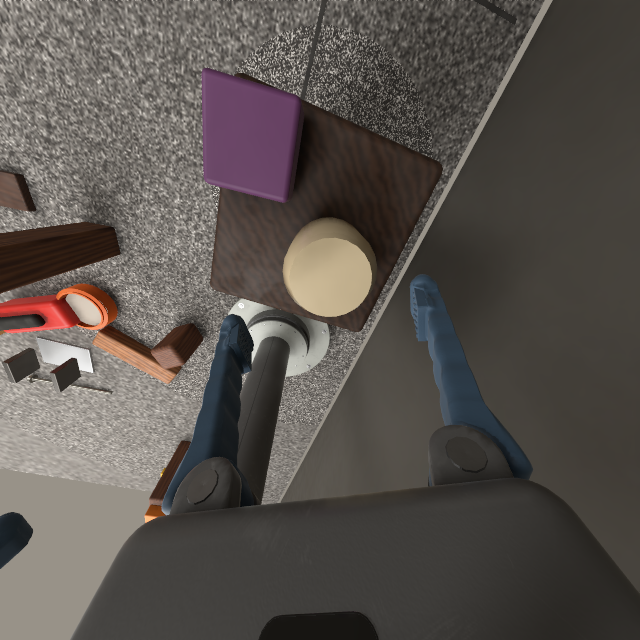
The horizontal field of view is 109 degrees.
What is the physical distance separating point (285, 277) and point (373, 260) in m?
0.10

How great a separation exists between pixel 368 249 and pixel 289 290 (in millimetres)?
99

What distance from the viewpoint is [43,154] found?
83.8cm

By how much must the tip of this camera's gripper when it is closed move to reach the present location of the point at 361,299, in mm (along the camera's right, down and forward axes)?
(42, -18, 83)

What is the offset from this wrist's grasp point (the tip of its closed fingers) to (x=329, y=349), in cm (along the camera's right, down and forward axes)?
(4.8, 17.0, 110.0)

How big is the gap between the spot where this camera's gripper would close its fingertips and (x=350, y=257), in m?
0.09

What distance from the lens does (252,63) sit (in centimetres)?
72.1

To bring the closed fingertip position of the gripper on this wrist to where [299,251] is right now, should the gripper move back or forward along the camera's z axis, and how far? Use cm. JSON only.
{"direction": "forward", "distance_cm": 5.8}

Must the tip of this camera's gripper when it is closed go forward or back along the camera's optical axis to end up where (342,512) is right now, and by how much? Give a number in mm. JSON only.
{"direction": "back", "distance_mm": 129}

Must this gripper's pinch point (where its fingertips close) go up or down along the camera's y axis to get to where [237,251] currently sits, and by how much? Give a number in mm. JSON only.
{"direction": "up", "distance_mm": 91}

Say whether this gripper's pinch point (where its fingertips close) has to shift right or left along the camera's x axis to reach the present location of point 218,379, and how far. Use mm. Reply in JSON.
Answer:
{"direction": "left", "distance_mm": 57}

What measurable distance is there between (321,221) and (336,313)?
0.357 ft

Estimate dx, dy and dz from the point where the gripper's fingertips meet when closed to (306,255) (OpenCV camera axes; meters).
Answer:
(-0.019, -0.061, 0.059)

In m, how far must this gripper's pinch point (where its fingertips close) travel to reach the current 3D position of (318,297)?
0.09

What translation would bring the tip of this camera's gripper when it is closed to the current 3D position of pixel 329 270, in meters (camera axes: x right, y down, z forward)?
(0.005, -0.047, 0.067)

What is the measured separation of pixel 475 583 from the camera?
3.6 centimetres

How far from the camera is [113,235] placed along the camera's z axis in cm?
95.7

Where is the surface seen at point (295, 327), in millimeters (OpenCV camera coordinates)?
(-113, 35, 1052)

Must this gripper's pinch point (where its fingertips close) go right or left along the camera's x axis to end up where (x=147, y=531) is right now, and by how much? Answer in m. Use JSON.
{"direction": "left", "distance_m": 0.045}

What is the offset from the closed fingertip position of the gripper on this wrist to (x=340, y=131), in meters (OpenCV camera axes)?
(0.018, -0.206, 0.080)
